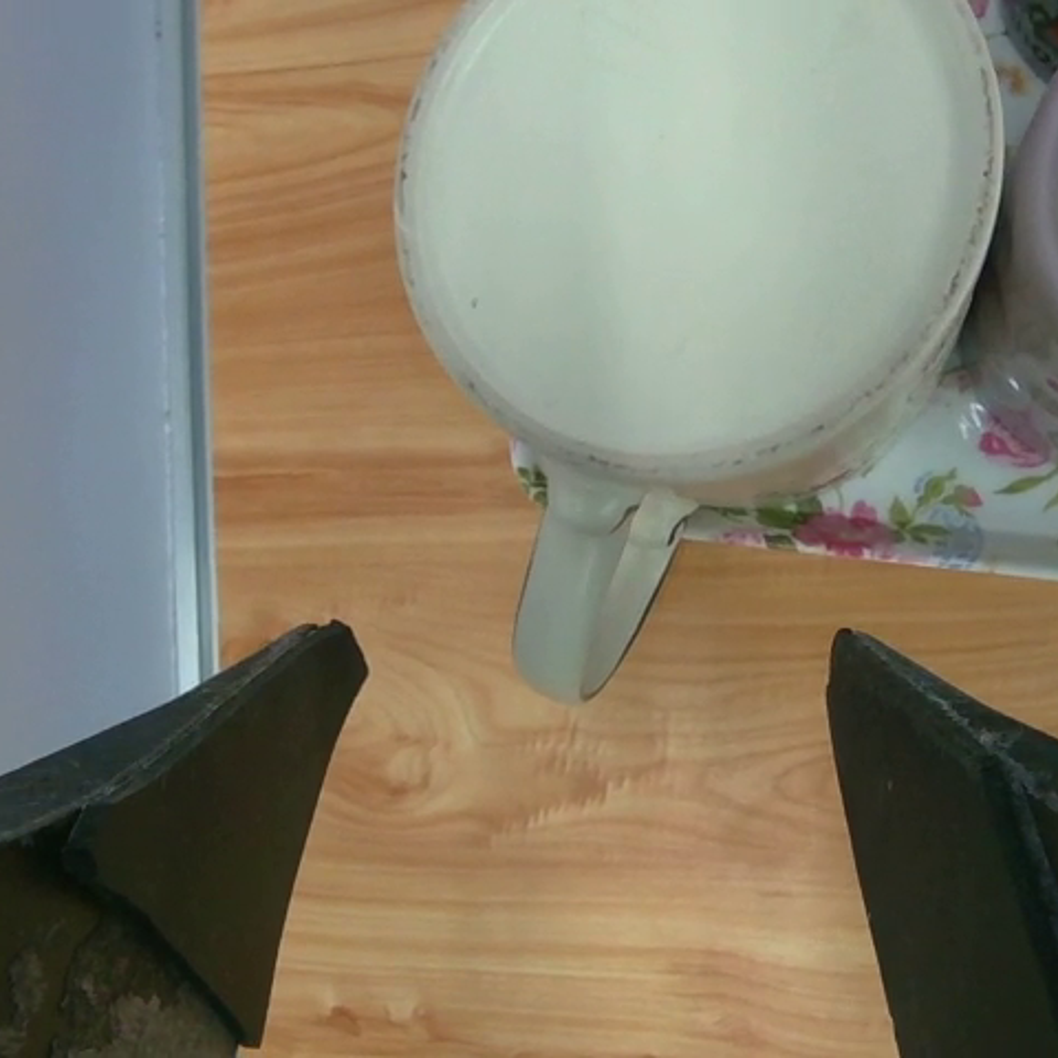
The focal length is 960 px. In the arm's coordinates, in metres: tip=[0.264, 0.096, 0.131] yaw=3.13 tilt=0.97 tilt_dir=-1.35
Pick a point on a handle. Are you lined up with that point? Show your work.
Handle: at (607, 541)
Where the gripper would land, going straight down: (717, 621)
Gap right in the image ≈ -0.002 m
Gap up in the image ≈ 0.018 m
Image right, in the arm's axes = (cos(yaw), sin(yaw)) = (cos(3.13), sin(3.13)) = (-1.000, 0.012)
Image up, in the arm's axes = (-sin(yaw), cos(yaw)) = (-0.012, -1.000)
Move = gap right × image right + gap up × image up = -0.002 × (-1.000, 0.012) + 0.018 × (-0.012, -1.000) = (0.002, -0.018) m
New position = tip + move = (0.264, 0.096) + (0.002, -0.018) = (0.266, 0.078) m
Length of the move = √(0.002² + (-0.018)²) = 0.018 m
Lined up (within 0.02 m)? 0.018 < 0.02, so yes
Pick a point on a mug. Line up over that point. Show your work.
Mug: at (697, 181)
Where the gripper would land, going straight down: (717, 621)
Gap right in the image ≈ 0.017 m, after correcting for the viewing angle (in raw pixels, the point is left of the landing spot)
Gap up in the image ≈ 0.075 m
Image right, in the arm's axes = (cos(yaw), sin(yaw)) = (cos(3.13), sin(3.13)) = (-1.000, 0.012)
Image up, in the arm's axes = (-sin(yaw), cos(yaw)) = (-0.012, -1.000)
Move = gap right × image right + gap up × image up = 0.017 × (-1.000, 0.012) + 0.075 × (-0.012, -1.000) = (-0.018, -0.075) m
New position = tip + move = (0.264, 0.096) + (-0.018, -0.075) = (0.246, 0.021) m
Length of the move = √((-0.018)² + (-0.075)²) = 0.077 m
Lined up to begin with (within 0.02 m)? 0.077 ≥ 0.02, so no
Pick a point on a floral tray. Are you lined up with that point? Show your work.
Floral tray: at (964, 505)
Where the gripper would land, going straight down: (717, 621)
Gap right in the image ≈ 0.065 m
Gap up in the image ≈ 0.032 m
Image right, in the arm's axes = (cos(yaw), sin(yaw)) = (cos(3.13), sin(3.13)) = (-1.000, 0.012)
Image up, in the arm's axes = (-sin(yaw), cos(yaw)) = (-0.012, -1.000)
Move = gap right × image right + gap up × image up = 0.065 × (-1.000, 0.012) + 0.032 × (-0.012, -1.000) = (-0.065, -0.031) m
New position = tip + move = (0.264, 0.096) + (-0.065, -0.031) = (0.199, 0.065) m
Length of the move = √((-0.065)² + (-0.031)²) = 0.072 m
Lined up (within 0.02 m)? 0.072 ≥ 0.02, so no
